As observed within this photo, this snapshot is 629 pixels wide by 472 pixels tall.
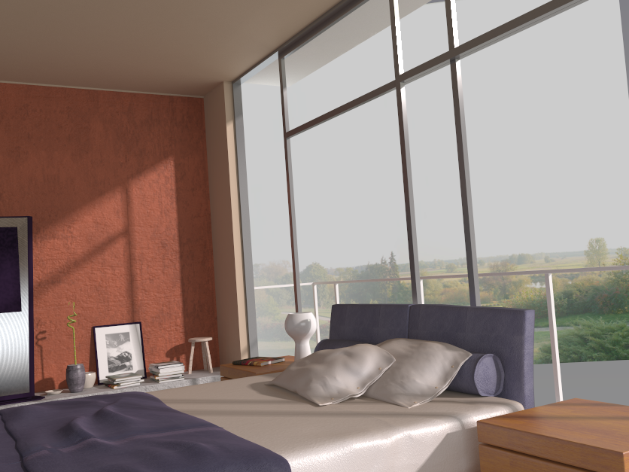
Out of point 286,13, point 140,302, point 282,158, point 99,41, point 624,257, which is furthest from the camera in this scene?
point 282,158

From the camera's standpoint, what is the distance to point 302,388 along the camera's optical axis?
127 inches

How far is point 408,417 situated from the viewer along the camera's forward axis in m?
2.64

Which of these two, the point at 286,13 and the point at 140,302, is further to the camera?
the point at 140,302

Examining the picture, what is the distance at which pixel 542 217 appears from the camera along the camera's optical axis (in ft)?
73.3

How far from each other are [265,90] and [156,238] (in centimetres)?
1823

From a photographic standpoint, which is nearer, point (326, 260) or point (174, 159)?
point (174, 159)

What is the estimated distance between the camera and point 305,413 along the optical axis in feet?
9.39

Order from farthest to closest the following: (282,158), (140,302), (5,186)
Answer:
(282,158) → (140,302) → (5,186)

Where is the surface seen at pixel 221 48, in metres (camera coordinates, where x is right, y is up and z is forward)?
(-0.80, 1.61, 5.76)

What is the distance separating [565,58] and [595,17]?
1.67 metres

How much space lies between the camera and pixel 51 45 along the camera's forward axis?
17.8 feet

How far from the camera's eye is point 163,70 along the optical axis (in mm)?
6243

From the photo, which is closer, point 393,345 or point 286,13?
point 393,345

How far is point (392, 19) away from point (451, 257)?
62.4ft

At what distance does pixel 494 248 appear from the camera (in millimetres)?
22586

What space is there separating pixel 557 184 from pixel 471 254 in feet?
65.3

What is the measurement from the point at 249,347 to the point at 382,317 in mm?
2957

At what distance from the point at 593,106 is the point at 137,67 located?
1970 cm

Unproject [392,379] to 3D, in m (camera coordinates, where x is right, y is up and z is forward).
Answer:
(0.36, -0.66, 3.06)

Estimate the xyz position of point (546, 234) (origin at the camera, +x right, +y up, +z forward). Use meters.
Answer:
(7.80, 0.05, 22.30)

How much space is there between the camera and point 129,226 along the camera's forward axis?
6693mm

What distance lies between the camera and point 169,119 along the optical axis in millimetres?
6998
